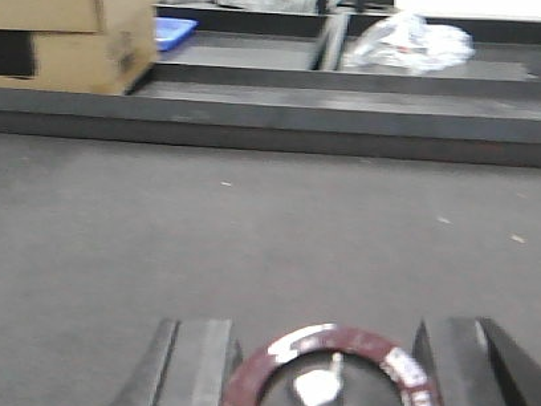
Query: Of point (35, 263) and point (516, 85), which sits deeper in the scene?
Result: point (516, 85)
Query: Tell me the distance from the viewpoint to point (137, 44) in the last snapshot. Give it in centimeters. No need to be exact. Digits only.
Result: 113
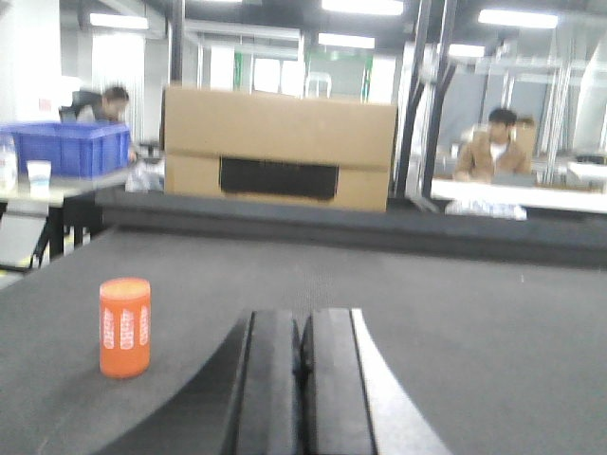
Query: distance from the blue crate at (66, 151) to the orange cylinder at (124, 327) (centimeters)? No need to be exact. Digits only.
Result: 123
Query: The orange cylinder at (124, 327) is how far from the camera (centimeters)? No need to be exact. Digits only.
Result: 43
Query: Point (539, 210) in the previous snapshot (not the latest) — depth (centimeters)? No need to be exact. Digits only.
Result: 82
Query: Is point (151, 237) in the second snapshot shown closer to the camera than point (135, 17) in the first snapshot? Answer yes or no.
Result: yes
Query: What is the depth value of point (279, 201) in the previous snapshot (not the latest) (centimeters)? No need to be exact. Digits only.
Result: 86
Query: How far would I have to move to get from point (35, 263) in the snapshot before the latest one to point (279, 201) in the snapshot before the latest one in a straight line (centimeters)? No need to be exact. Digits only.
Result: 30
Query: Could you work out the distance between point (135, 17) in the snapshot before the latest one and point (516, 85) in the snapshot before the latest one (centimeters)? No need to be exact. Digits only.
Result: 66
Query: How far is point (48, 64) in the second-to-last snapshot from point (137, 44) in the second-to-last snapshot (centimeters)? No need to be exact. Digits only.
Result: 17
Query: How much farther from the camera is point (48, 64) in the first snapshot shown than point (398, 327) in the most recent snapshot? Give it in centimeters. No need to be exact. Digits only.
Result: 43
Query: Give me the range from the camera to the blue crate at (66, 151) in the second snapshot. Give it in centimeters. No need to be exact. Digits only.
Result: 149
